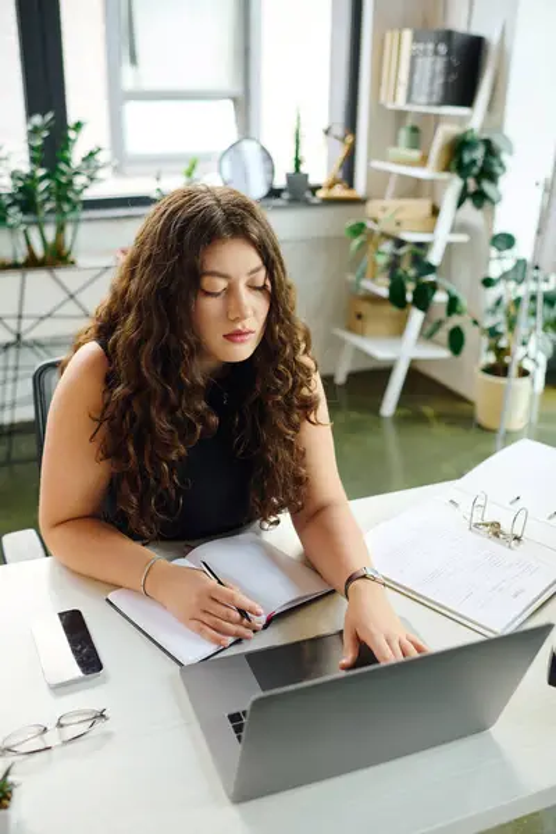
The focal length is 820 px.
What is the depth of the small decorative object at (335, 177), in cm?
397.1
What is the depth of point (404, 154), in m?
3.670
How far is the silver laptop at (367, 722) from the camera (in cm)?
83.7
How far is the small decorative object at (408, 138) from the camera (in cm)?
372.5
